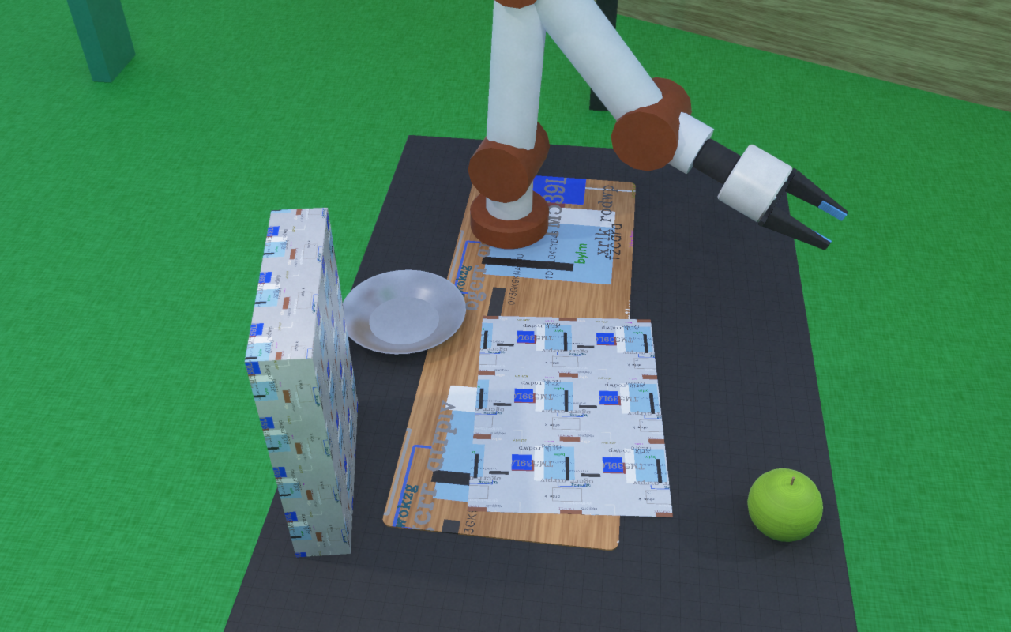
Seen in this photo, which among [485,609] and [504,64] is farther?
[504,64]

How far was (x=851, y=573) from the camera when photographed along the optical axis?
6.541 ft

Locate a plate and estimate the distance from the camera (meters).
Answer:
(404, 311), 1.194 meters

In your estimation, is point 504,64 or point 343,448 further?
point 504,64

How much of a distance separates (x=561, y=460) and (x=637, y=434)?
0.09 metres

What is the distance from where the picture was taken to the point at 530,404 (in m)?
1.08

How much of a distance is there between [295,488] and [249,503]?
1346mm

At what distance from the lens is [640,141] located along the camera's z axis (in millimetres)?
1169

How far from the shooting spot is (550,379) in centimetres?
111.2

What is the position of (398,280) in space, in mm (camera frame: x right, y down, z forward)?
(-138, -45, 1221)

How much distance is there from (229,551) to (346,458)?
1226 millimetres

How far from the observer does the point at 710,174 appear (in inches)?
46.42

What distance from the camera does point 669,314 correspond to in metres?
1.20

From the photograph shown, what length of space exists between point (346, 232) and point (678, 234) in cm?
170.5

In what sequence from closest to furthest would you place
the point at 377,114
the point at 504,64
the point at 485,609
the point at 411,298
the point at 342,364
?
1. the point at 485,609
2. the point at 342,364
3. the point at 504,64
4. the point at 411,298
5. the point at 377,114

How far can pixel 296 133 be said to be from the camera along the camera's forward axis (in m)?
3.27

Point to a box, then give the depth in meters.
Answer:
(306, 381), 0.772 meters

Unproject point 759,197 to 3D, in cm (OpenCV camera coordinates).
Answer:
(30.5, -14.3, 114.0)

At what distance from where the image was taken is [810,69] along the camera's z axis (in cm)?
360.4
